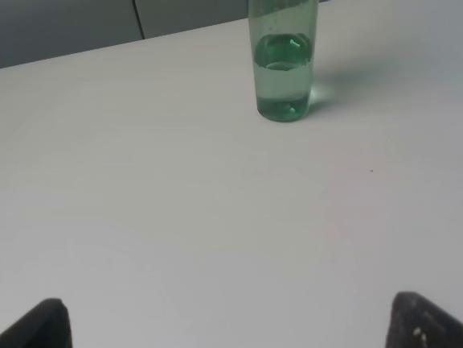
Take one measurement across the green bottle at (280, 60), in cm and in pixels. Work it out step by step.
True size ~ 5.6 cm
Endpoints: (253, 60), (312, 60)
Size in pixels = 312 - 253 = 59 px
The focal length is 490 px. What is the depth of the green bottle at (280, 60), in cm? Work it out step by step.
Depth = focal length * true size / size in pixels = 490 * 5.6 / 59 = 46.5 cm
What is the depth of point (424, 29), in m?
0.599
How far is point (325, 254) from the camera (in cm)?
40.9
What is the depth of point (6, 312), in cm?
41.2
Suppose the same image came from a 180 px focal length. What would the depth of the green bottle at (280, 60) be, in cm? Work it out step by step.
Depth = focal length * true size / size in pixels = 180 * 5.6 / 59 = 17.1 cm
